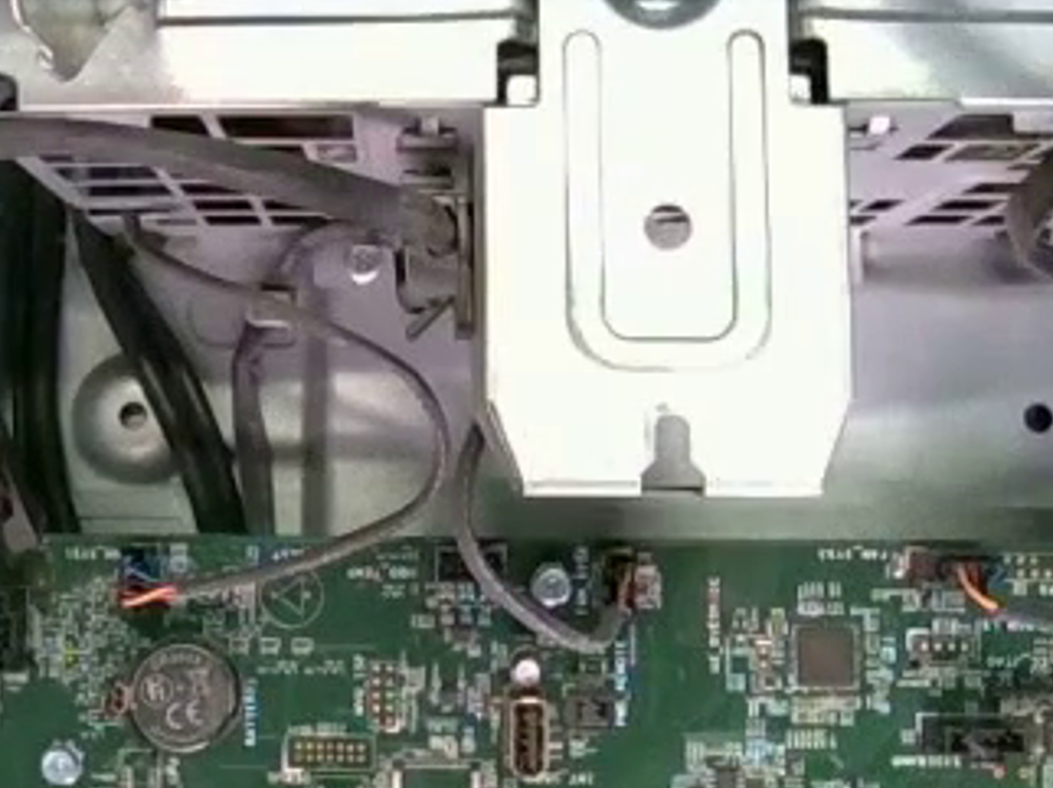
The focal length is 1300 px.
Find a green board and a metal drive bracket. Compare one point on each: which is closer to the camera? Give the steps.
Green board: pixel (806, 766), depth ≈ 24.4 cm
Metal drive bracket: pixel (662, 207), depth ≈ 17.2 cm
Depths: 17.2 < 24.4
Closer to the camera: metal drive bracket
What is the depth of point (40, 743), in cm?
25.1
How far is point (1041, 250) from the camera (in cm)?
20.6
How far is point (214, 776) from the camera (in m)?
0.249
